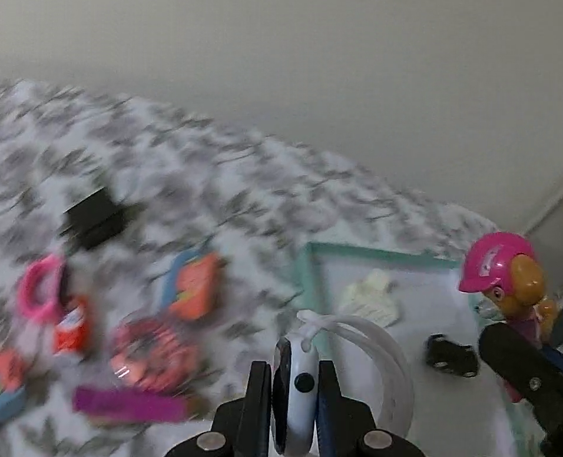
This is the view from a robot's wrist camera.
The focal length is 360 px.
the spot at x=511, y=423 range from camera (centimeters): 31
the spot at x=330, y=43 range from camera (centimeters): 46
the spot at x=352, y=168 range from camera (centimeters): 56
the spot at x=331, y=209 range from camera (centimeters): 47
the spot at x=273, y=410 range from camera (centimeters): 10
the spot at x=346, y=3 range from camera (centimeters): 42
